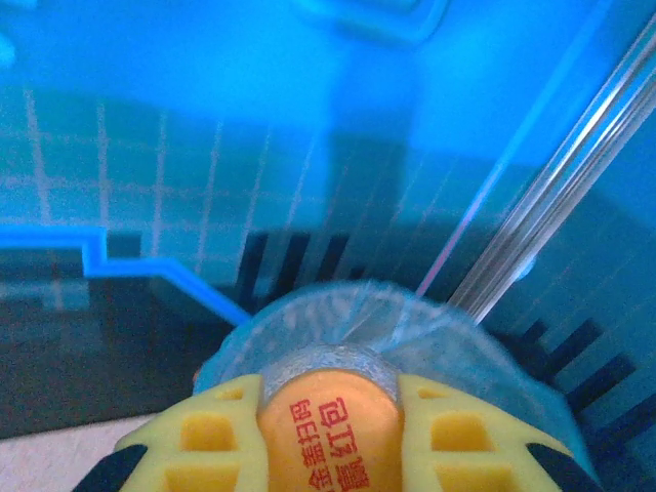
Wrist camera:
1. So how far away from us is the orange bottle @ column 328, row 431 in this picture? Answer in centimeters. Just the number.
7.0
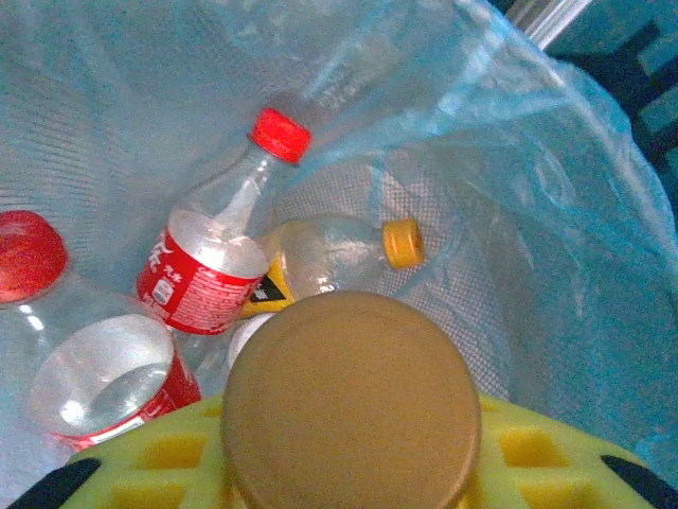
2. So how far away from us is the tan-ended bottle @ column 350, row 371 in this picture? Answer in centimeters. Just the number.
6.0
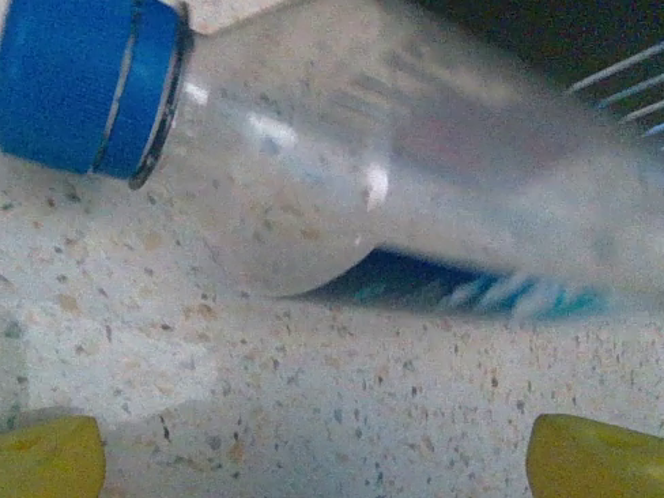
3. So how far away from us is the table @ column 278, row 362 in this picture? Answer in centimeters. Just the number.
12.4
